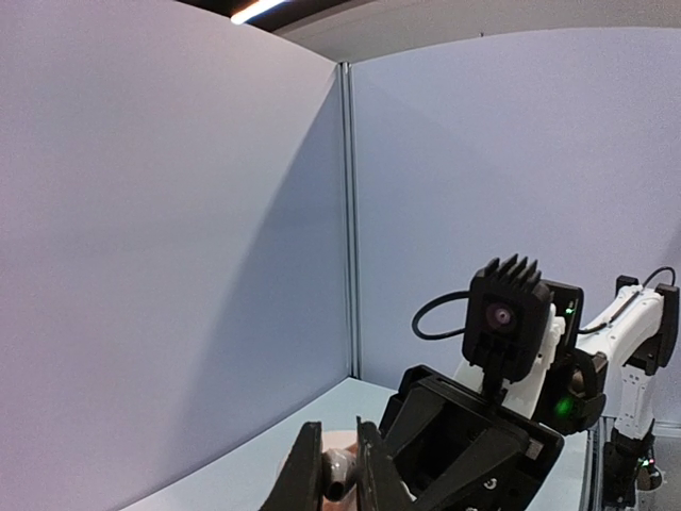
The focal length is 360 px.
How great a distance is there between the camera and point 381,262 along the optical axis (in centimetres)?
101.5

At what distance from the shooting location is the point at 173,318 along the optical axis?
609mm

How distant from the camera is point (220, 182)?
681 mm

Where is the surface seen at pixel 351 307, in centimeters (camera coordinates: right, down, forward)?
(4.2, 17.0, 107.5)

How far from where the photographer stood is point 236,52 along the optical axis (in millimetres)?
675

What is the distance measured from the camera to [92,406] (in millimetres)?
469

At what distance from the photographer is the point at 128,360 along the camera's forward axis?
532 millimetres

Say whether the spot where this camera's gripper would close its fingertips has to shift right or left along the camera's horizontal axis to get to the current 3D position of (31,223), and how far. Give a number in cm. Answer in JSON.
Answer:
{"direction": "left", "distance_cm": 44.4}

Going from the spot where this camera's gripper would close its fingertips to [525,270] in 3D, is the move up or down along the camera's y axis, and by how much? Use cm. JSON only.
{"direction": "up", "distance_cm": 4.4}

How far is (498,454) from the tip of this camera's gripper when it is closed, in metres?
0.091

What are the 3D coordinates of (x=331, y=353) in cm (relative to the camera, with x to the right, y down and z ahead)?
(-1.8, 29.8, 101.3)

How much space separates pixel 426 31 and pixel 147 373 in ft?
8.414

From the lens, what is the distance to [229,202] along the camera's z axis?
703 millimetres

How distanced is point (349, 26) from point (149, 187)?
2619 mm

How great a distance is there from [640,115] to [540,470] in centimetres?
80.1

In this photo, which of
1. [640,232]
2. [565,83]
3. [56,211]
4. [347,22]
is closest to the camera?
[56,211]

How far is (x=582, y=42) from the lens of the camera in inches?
23.55

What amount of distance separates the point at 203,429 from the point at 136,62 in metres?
0.718

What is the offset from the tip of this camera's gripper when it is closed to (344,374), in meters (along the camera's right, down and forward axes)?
(0.020, 0.329, 0.982)

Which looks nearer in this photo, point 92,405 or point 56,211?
point 56,211

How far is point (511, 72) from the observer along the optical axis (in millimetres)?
720

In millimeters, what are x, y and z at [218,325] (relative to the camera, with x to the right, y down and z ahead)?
(-239, 151, 693)

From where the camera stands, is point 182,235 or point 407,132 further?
point 407,132

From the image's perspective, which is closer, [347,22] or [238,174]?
[238,174]

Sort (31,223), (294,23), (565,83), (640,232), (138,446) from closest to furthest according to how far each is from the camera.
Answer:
(31,223), (138,446), (640,232), (565,83), (294,23)

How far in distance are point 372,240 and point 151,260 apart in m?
0.620

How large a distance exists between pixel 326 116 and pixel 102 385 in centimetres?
82.5
